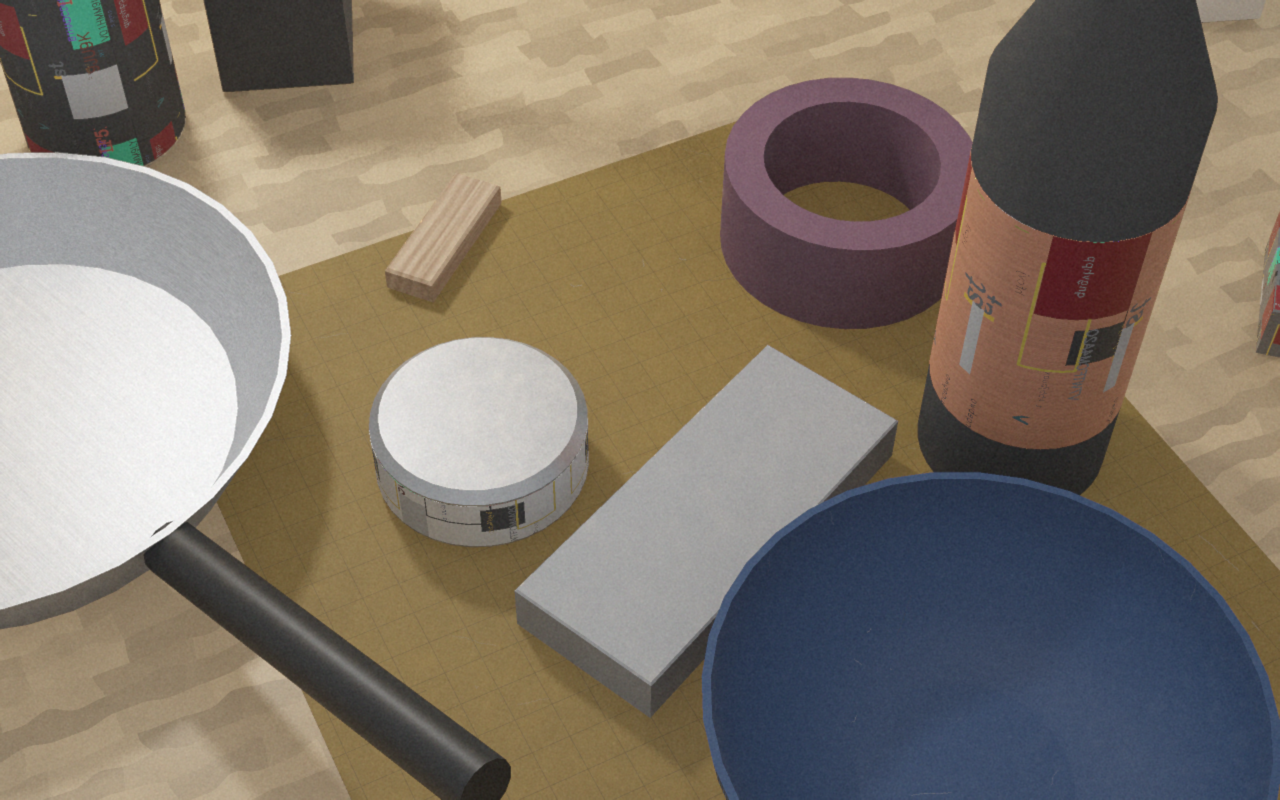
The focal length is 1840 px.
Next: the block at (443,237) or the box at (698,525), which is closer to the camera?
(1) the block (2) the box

(2)

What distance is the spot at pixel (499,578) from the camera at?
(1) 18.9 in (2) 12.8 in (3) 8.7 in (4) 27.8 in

(4)

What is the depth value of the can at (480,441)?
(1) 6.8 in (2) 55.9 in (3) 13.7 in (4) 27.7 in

(4)

